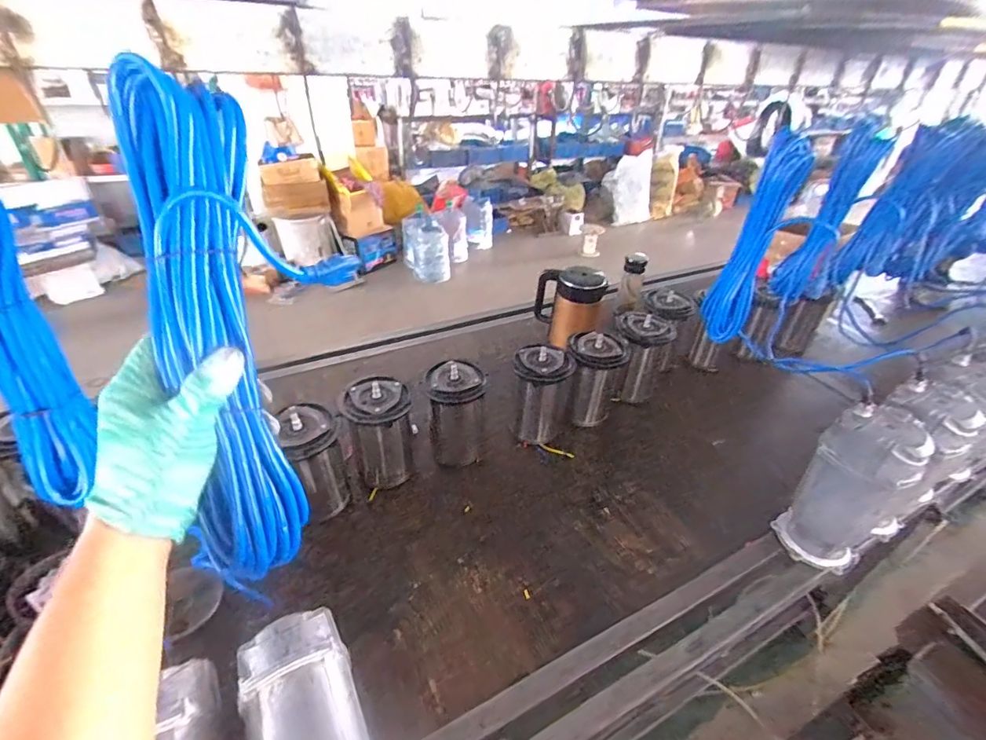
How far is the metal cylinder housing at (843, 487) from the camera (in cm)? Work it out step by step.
Edge pixels: (902, 409), (813, 566)
Physical span ≈ 31.2 cm
Span in the image = sqrt((902 - 813)^2 + (566 - 409)^2) = 180 px
Focal length ≈ 460 px
Depth = focal length * physical span / span in the image = 460 * 31.2 / 180 = 79.7 cm
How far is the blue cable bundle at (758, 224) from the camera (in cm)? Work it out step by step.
Edge pixels: (802, 132), (711, 341)
Physical span ≈ 43.2 cm
Span in the image = sqrt((802 - 711)^2 + (341 - 132)^2) = 228 px
Depth = focal length * physical span / span in the image = 460 * 43.2 / 228 = 87.2 cm
